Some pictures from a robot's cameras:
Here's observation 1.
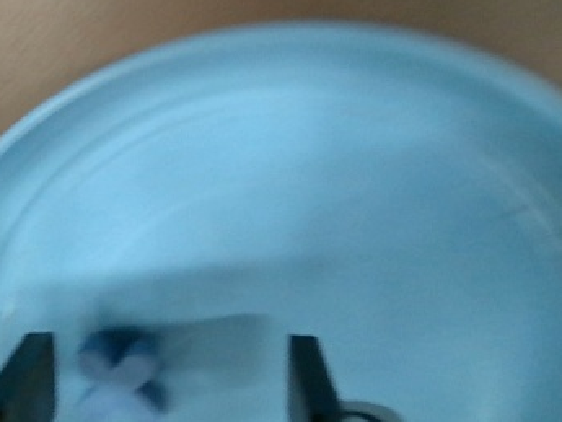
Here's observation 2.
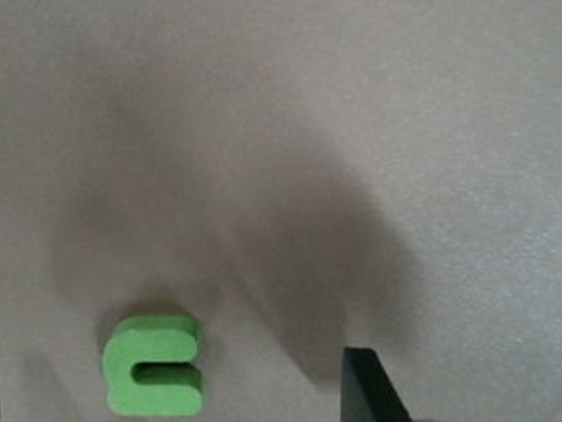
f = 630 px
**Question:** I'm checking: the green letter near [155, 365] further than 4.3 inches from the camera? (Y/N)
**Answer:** Y

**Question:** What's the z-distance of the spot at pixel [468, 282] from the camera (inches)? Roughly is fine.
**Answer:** 6

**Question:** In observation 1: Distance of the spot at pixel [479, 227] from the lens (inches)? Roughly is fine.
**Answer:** 7

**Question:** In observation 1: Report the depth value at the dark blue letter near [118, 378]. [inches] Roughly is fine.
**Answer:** 7

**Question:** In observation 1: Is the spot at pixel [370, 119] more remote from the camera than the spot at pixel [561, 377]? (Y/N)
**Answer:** N

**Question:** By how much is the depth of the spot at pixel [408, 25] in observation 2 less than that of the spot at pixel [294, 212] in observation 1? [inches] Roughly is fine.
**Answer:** 1

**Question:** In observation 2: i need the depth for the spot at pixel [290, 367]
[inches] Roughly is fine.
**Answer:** 6

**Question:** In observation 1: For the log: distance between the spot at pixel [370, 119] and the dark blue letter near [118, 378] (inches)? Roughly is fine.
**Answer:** 4

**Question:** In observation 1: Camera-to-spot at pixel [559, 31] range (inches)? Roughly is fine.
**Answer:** 6

